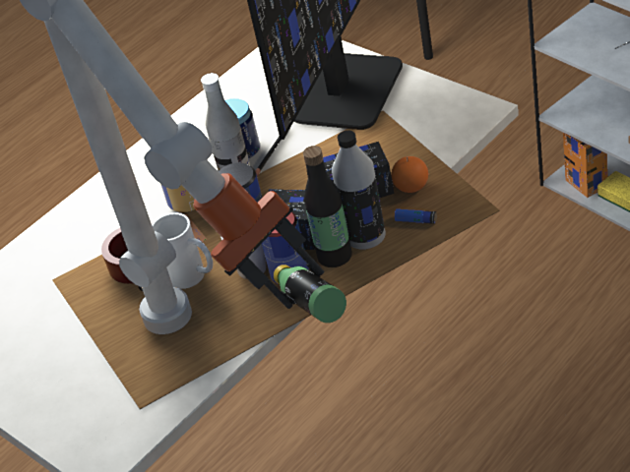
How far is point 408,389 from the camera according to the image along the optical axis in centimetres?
314.1

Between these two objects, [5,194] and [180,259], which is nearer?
[180,259]

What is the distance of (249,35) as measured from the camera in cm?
430.7

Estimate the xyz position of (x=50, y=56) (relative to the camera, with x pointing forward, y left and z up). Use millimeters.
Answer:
(4410, 862, 586)

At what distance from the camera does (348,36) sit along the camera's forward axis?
421.3cm

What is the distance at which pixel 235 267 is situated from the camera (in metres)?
1.864

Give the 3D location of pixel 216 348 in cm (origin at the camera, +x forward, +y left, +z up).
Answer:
(218.3, 16.0, -18.2)

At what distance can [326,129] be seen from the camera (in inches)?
100.45

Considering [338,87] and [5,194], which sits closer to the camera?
[338,87]

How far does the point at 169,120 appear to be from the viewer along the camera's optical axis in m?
1.785

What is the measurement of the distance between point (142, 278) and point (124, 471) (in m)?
0.306

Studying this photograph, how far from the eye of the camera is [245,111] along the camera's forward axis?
2.469 meters

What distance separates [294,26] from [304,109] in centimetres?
29.0

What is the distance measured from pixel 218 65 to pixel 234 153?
185.6cm

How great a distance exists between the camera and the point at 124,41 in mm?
4401

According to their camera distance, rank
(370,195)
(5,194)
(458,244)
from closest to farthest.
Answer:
(370,195)
(458,244)
(5,194)

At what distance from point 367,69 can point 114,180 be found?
78.7 cm
